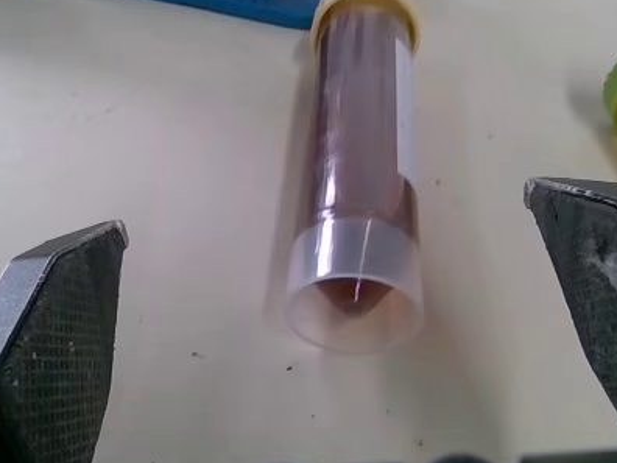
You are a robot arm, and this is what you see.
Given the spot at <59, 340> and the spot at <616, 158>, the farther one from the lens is the spot at <616, 158>.
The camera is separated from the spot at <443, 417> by 126 millimetres.
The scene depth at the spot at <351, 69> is 169 millimetres.
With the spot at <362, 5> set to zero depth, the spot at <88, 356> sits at -108 millimetres.
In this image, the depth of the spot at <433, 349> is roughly 136 millimetres.
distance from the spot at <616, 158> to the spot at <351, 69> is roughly 88 millimetres
